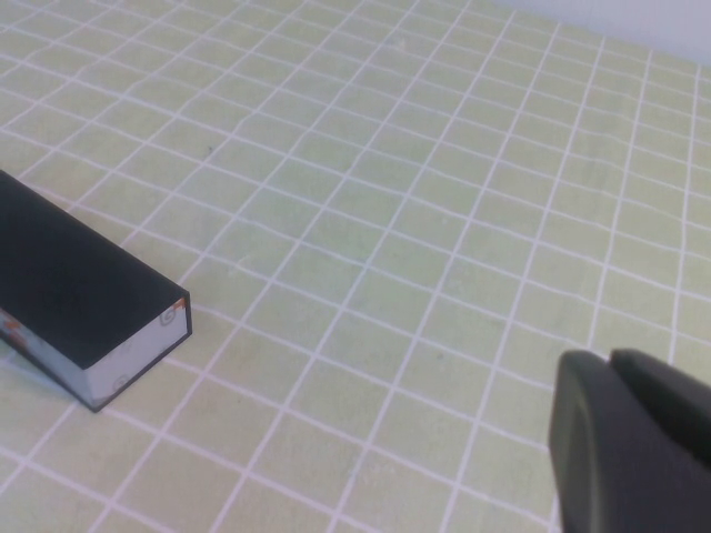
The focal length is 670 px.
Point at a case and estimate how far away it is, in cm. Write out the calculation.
Pixel: (78, 294)
Endpoints: (27, 356), (104, 238)
Size in the image = sqrt((104 - 27)^2 + (356 - 238)^2) = 141 px
Actual size: about 7.8 cm
Distance = focal length * actual size / size in the image = 670 * 7.8 / 141 = 37.1 cm
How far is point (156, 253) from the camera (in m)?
0.45
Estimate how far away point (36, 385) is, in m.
0.37
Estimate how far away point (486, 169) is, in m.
0.55
